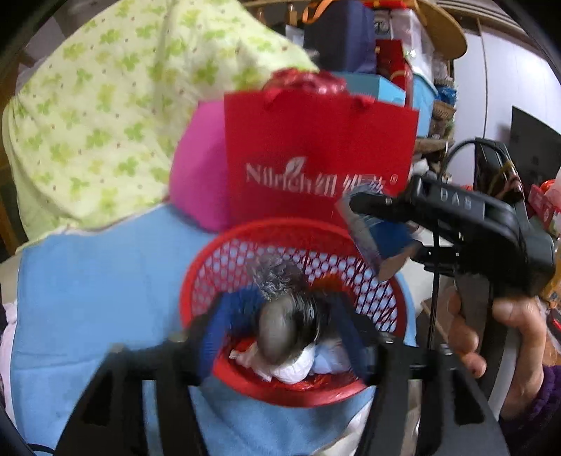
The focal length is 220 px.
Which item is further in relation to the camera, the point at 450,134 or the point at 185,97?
the point at 450,134

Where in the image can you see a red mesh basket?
(217,266)

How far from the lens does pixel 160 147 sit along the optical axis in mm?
791

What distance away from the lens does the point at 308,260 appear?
0.328 meters

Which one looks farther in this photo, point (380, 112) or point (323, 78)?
point (323, 78)

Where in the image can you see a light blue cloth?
[87, 280]

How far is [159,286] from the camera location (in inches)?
14.61

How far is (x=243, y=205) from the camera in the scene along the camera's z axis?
435 millimetres

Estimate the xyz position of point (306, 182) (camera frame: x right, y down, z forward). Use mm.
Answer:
(44, -97, 347)

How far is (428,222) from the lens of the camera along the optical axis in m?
0.134

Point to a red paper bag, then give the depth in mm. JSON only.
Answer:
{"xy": [316, 158], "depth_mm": 315}

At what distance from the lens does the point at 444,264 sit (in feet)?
0.541

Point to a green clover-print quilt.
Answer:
(105, 104)

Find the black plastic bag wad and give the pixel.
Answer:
(290,326)

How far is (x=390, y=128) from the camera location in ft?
0.882

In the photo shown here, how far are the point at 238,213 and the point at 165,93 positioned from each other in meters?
0.667

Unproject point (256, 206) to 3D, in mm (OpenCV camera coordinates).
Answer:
(-46, -68, 420)

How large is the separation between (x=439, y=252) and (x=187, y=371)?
0.715 ft

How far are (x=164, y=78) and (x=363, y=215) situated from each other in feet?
2.986

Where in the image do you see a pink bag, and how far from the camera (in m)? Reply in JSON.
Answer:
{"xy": [200, 182], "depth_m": 0.487}

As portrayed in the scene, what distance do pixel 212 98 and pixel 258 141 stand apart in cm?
47.9

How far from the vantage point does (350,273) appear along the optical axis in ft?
0.965
